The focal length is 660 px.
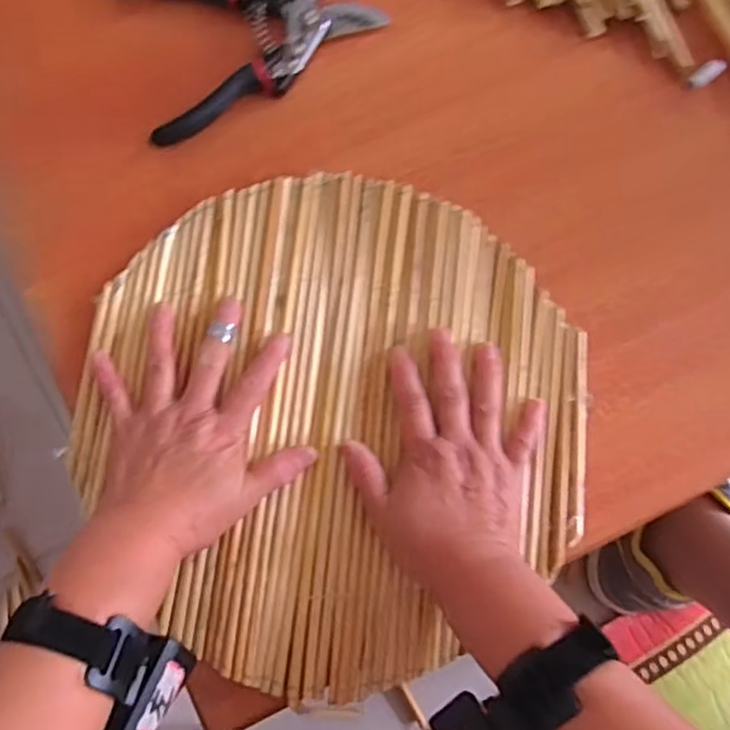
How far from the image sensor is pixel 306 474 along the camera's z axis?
0.446 meters

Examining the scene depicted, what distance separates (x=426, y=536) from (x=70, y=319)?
28.4 cm

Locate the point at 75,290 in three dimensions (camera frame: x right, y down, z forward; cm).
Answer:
(-20.2, -5.2, 46.1)

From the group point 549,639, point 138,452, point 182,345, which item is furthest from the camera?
point 182,345

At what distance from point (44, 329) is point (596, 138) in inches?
16.79

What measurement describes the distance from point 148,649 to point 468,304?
300mm

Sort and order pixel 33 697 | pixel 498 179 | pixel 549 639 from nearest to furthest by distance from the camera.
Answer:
pixel 33 697
pixel 549 639
pixel 498 179

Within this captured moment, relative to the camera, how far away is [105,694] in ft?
1.051

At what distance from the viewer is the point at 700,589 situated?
550 mm

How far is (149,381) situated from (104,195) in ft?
0.472

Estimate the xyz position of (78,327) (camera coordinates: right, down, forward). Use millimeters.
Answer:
(-200, -26, 460)

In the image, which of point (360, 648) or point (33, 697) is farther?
point (360, 648)

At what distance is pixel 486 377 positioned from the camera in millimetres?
454

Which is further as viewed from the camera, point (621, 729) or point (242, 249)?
point (242, 249)

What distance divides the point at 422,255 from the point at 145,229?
0.202 metres

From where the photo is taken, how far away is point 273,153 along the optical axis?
0.501m

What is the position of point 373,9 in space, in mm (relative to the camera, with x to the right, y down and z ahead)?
(6, -271, 516)

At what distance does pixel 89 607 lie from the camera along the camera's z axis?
1.084 ft

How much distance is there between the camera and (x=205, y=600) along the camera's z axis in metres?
0.428

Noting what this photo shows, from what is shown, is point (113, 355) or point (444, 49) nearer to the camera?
point (113, 355)

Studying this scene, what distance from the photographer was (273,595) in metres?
0.429

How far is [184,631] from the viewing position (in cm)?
42.2

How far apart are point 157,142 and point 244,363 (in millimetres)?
172
